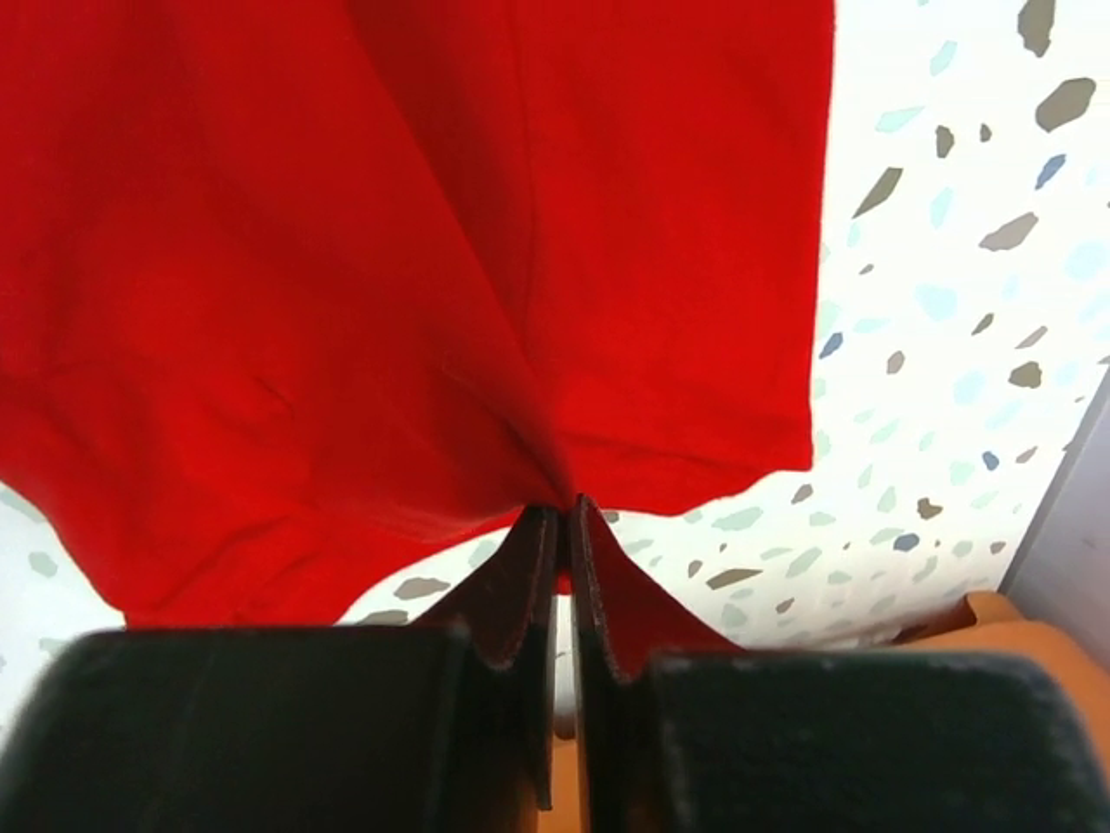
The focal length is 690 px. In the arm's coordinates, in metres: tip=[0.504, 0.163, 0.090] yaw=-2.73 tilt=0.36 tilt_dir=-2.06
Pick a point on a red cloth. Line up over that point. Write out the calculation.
Red cloth: at (368, 276)
Spot straight below the gripper: (544, 465)
Gap right in the image ~ -0.033 m
Gap up in the image ~ 0.031 m
Image right, in the arm's axes = (cos(yaw), sin(yaw)) = (cos(-2.73), sin(-2.73)) = (-0.916, -0.400)
Image up, in the arm's axes = (-sin(yaw), cos(yaw)) = (0.400, -0.916)
Move = gap right * image right + gap up * image up = -0.033 * (-0.916, -0.400) + 0.031 * (0.400, -0.916) = (0.043, -0.015) m
New position = tip + move = (0.504, 0.163) + (0.043, -0.015) = (0.547, 0.148) m
Length of the move = sqrt(0.043**2 + (-0.015)**2) = 0.046 m
Lined up to begin with (within 0.02 m)? 0.046 >= 0.02, so no
